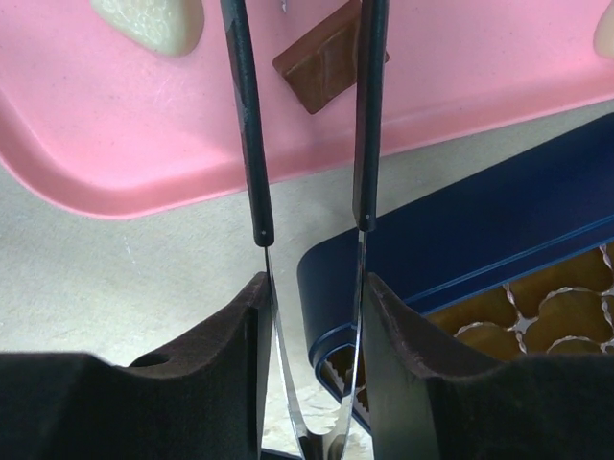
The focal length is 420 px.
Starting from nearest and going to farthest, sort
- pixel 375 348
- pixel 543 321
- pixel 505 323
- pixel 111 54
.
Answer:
pixel 375 348
pixel 111 54
pixel 505 323
pixel 543 321

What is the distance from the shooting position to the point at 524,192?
0.564ft

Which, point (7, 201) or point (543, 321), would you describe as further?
point (543, 321)

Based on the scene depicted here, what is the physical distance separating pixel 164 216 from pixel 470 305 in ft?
0.483

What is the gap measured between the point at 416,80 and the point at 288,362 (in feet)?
0.631

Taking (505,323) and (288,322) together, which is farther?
(288,322)

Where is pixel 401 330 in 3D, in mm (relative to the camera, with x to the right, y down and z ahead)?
(21, 22, 89)

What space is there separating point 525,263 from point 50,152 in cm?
18.2

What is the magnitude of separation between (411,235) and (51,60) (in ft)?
0.491

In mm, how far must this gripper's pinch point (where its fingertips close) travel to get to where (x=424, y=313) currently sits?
45

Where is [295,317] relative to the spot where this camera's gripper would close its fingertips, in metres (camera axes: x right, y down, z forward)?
(-0.010, 0.034, 0.095)

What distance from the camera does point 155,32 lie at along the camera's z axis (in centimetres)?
12.3

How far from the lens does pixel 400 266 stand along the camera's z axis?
0.573ft

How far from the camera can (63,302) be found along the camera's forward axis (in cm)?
21.5

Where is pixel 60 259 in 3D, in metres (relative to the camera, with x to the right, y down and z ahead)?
(-0.114, 0.014, 0.196)

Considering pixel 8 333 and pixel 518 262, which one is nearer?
pixel 518 262

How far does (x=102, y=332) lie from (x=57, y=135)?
0.399 feet

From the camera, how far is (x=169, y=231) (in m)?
0.194

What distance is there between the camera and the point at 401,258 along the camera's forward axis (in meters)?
0.177

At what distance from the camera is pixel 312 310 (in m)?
0.186

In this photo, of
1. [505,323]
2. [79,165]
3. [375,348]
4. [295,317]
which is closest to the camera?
[375,348]

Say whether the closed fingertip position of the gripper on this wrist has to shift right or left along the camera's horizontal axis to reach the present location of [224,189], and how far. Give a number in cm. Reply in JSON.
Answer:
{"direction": "left", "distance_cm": 3.6}

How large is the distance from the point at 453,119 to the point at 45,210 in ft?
0.565

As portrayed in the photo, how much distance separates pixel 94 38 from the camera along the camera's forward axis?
0.137 metres

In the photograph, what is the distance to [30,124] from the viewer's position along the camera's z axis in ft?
0.497

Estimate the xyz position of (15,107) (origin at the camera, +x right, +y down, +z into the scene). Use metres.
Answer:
(-0.101, -0.042, 0.147)

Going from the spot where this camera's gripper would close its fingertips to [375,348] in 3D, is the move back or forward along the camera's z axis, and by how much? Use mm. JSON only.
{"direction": "back", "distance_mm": 61}
